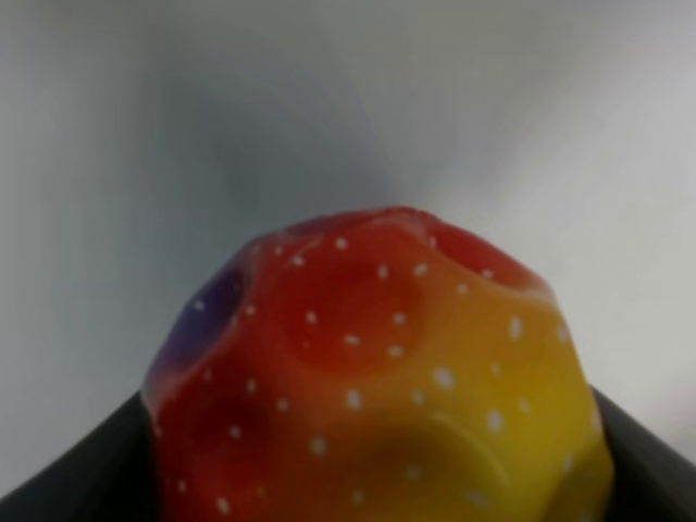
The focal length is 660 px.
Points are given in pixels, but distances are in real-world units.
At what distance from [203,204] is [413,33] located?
64 mm

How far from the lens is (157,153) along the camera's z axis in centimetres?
15.6

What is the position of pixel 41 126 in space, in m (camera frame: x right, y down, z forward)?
(-0.070, -0.031, 0.151)

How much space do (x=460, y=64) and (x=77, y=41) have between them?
0.281 ft

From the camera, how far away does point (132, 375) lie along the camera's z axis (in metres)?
0.172

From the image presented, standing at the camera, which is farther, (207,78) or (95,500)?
(207,78)

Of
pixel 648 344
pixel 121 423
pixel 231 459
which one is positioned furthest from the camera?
pixel 648 344

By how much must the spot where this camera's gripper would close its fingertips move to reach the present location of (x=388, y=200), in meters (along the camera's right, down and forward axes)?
(0.007, -0.045, 0.043)

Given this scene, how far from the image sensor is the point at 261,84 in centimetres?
15.3

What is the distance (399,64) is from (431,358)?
0.334 ft

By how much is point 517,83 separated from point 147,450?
115 millimetres

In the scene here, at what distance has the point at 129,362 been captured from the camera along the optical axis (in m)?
0.171

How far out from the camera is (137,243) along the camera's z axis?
16.2 centimetres

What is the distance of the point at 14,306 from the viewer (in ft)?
0.538

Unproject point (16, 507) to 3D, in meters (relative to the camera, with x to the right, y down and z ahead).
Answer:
(-0.039, 0.028, 0.077)

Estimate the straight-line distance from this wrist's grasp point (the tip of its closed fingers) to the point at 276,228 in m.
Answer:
0.061

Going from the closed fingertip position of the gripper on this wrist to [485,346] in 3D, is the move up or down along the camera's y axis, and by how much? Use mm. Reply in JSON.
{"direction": "up", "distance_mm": 21}

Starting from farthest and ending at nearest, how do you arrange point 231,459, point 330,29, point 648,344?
1. point 648,344
2. point 330,29
3. point 231,459

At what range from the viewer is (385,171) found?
0.161m

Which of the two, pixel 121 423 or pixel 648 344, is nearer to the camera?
pixel 121 423

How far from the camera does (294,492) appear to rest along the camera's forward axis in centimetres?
6.7

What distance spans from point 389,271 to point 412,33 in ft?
0.313

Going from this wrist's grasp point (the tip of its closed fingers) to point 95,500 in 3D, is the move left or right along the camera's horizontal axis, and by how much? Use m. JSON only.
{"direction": "left", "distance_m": 0.033}

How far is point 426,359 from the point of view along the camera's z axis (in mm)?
69

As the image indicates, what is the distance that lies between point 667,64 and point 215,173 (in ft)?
0.362

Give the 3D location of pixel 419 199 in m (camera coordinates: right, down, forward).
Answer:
(0.017, -0.015, 0.164)

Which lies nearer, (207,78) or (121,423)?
(121,423)
